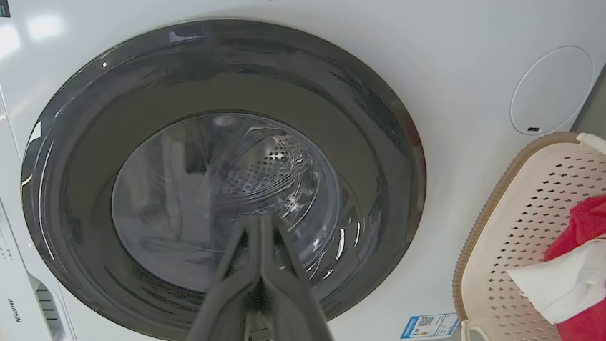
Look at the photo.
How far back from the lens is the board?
I'd need a view that shows the board, and this one doesn't.
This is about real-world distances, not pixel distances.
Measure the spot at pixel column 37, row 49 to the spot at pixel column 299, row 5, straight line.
Straight line: 0.242m.
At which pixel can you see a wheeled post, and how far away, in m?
I can't see the wheeled post here.
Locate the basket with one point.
column 497, row 314
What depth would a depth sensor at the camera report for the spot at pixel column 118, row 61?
0.277m, roughly.
